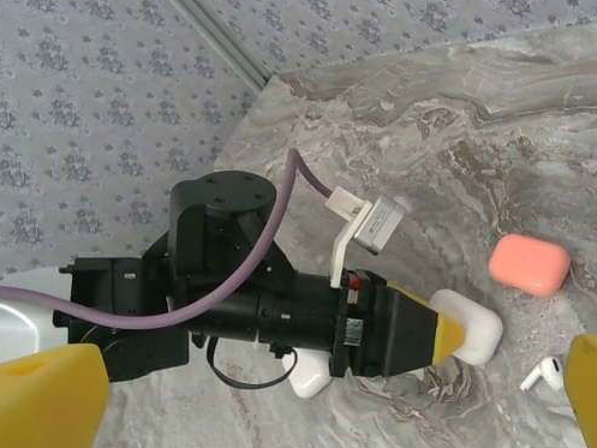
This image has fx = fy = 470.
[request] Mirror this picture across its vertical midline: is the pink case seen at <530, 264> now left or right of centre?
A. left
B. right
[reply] A. left
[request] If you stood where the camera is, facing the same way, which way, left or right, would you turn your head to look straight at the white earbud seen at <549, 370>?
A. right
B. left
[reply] A. right
